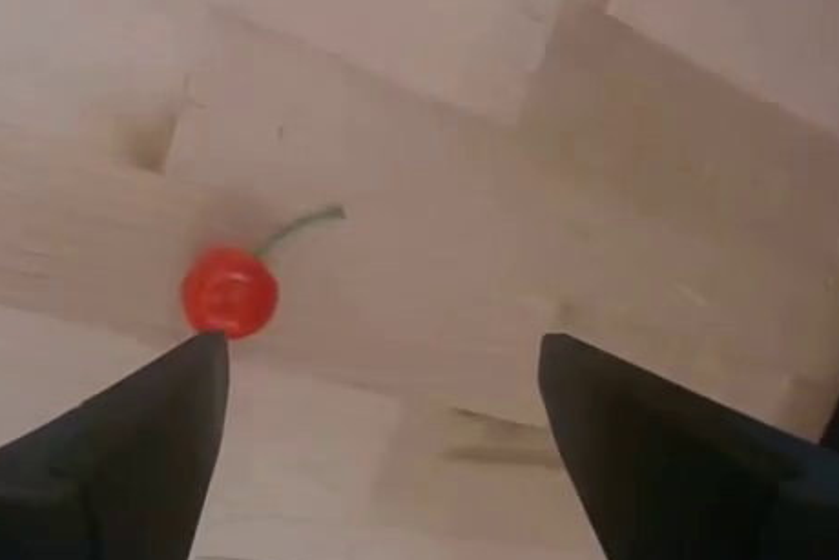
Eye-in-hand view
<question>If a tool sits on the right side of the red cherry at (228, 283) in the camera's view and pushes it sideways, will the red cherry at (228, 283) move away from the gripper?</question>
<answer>yes</answer>
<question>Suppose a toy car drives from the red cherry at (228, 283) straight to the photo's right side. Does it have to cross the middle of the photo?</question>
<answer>yes</answer>
